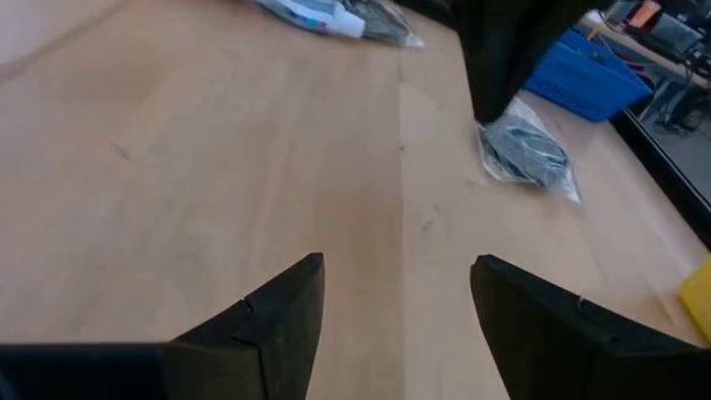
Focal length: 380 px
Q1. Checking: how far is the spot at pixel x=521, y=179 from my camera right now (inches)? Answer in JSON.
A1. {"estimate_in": 10.9}

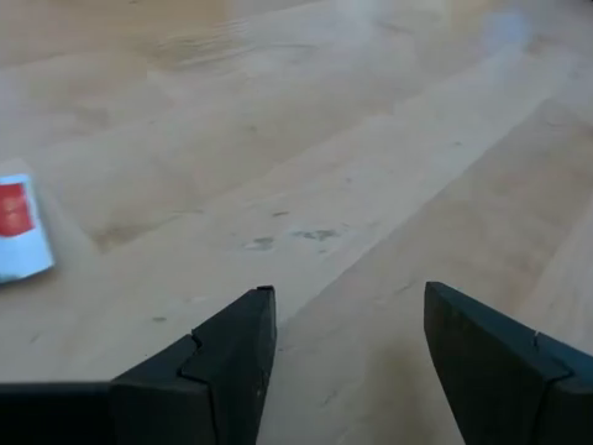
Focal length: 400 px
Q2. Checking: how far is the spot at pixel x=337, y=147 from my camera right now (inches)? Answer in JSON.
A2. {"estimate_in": 6.2}

